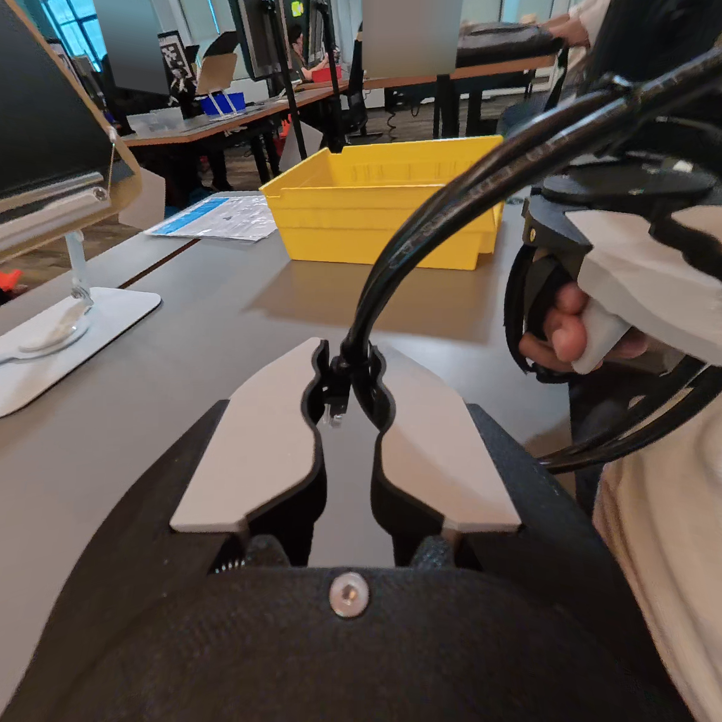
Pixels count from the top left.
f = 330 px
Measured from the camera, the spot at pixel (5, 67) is 0.301 meters away.
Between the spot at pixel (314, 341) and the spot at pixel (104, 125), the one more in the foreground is the spot at pixel (314, 341).
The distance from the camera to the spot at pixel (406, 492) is 0.069 meters.
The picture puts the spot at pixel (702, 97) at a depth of 0.066 meters.
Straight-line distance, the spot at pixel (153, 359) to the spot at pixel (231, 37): 2.686 meters.
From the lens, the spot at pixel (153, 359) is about 0.358 meters away.
